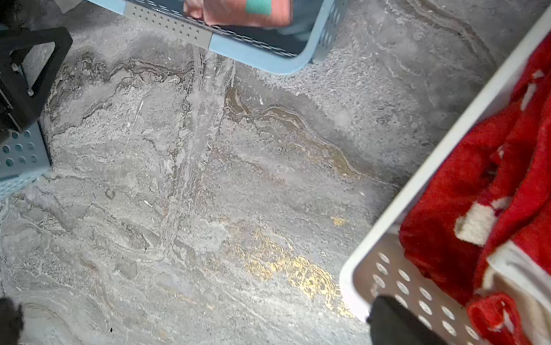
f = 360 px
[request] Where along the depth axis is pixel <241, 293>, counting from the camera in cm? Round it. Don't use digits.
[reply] Thirty-four centimetres
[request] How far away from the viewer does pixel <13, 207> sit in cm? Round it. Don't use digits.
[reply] Forty-three centimetres
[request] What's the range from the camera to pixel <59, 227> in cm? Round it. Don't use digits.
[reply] Forty-one centimetres
